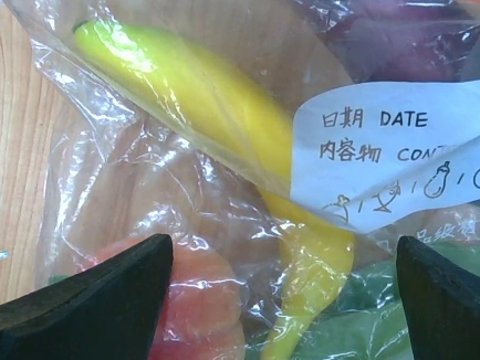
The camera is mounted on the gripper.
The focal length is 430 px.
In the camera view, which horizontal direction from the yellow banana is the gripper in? right
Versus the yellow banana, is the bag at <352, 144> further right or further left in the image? right
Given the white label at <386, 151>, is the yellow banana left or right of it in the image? left
